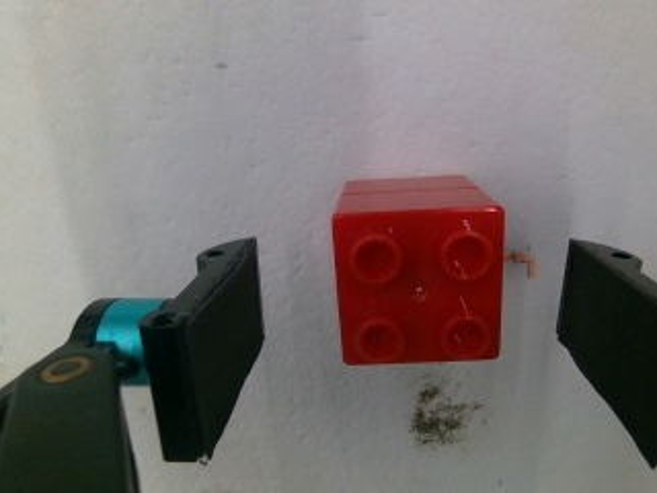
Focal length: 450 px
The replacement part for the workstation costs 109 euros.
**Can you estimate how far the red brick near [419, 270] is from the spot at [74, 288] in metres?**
approx 0.105m

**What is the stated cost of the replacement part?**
109 euros.

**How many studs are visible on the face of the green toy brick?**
Four, but the brick is red.

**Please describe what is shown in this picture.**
A red studded toy block rests on a white surface between two black gripper fingers, with a small dark patch of specks nearby.

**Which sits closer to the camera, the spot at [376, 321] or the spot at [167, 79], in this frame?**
The spot at [376, 321] is nearer the lens.

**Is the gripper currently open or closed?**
Open.

